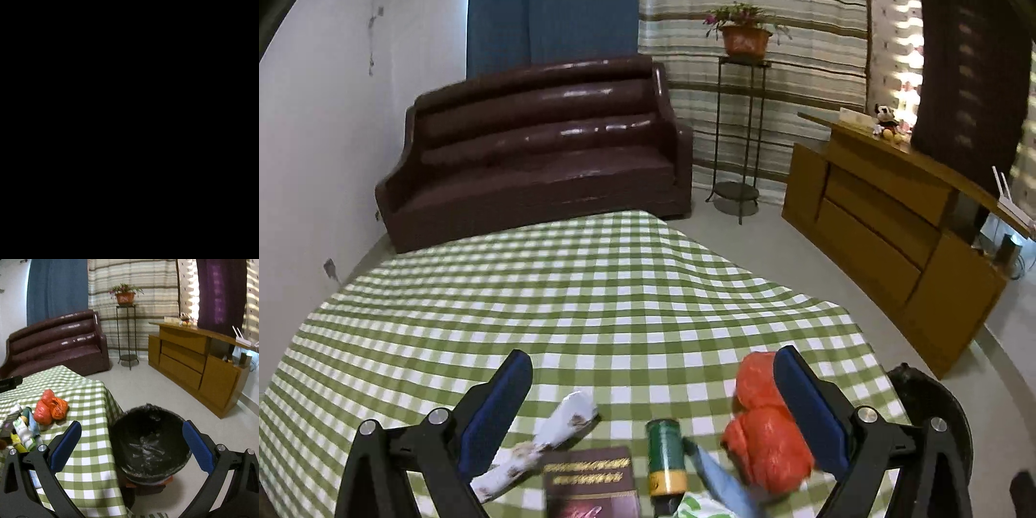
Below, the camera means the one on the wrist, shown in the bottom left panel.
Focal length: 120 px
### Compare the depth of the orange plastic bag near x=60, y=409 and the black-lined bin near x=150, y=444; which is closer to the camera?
the orange plastic bag

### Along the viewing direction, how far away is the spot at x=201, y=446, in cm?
about 7.3 centimeters

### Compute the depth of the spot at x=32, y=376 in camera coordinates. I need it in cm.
about 54.1 centimeters

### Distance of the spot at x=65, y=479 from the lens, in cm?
about 13.7 centimeters

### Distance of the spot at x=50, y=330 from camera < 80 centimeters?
no

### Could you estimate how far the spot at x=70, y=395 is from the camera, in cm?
about 31.8 centimeters

